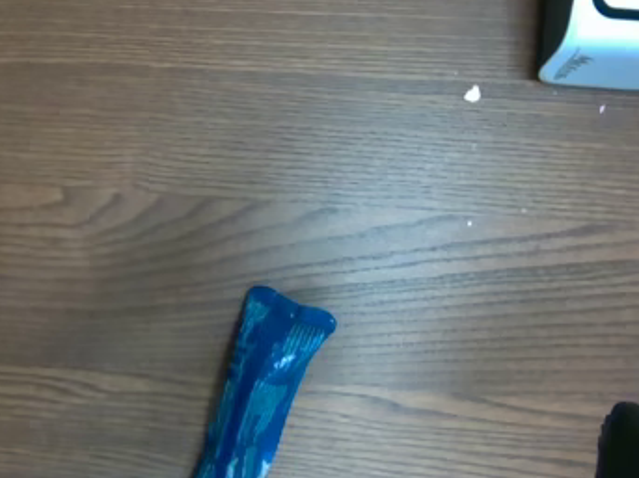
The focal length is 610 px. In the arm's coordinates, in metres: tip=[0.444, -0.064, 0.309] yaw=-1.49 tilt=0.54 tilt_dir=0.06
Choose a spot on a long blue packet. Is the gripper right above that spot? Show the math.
Long blue packet: at (287, 330)
Where the gripper would land: (263, 317)
Error right in the image ≈ 0.015 m
Error up in the image ≈ -0.006 m
Image right, in the arm's axes = (cos(yaw), sin(yaw)) = (cos(-1.49), sin(-1.49)) = (0.081, -0.997)
Image up, in the arm's axes = (-sin(yaw), cos(yaw)) = (0.997, 0.081)
Move = error right × image right + error up × image up = 0.015 × (0.081, -0.997) + (-0.006) × (0.997, 0.081) = (-0.005, -0.015) m
Target = tip + move = (0.444, -0.064) + (-0.005, -0.015) = (0.439, -0.079) m
Length of the move = √((-0.005)² + (-0.015)²) = 0.016 m
Lined up (within 0.02 m)? 0.016 < 0.02, so yes
